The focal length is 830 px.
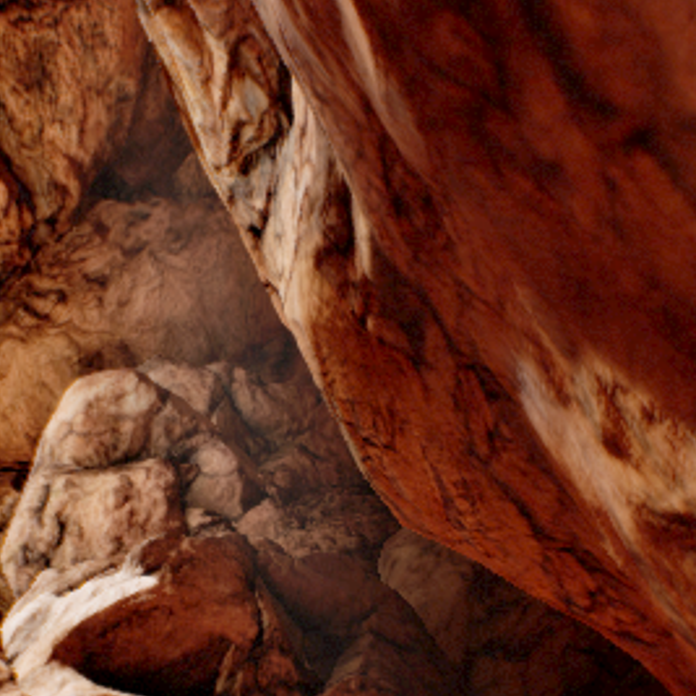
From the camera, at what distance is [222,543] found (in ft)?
70.9

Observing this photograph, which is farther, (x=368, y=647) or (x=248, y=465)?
(x=248, y=465)

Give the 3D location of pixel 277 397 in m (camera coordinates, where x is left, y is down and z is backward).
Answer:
(3.26, 2.47, -37.76)

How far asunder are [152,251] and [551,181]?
3687 centimetres

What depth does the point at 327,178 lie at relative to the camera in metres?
10.7

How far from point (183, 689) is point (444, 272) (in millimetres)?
14838

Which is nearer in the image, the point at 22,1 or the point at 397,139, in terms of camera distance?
the point at 397,139

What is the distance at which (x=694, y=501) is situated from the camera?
20.2 ft

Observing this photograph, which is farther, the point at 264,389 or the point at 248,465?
the point at 264,389

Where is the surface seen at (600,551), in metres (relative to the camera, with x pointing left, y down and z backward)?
(-2.75, 2.27, -9.03)

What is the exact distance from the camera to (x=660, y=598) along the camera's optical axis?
7.52 metres

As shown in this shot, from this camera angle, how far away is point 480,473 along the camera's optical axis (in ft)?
32.9

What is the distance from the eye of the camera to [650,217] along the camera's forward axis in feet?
16.4

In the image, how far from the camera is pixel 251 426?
37.1 m

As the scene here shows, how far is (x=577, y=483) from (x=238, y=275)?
34993 millimetres

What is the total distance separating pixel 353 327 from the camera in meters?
10.9

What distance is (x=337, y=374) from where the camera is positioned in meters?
11.7

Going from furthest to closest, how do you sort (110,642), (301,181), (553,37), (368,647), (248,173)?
(368,647) → (110,642) → (248,173) → (301,181) → (553,37)

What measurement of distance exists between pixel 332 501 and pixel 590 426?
27610 millimetres

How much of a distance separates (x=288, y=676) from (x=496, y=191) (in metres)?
16.0

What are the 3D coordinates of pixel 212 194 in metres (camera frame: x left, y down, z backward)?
(6.73, -7.02, -42.51)

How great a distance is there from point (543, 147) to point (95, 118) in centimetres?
3316

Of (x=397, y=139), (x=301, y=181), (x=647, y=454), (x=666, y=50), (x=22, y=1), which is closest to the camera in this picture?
(x=666, y=50)
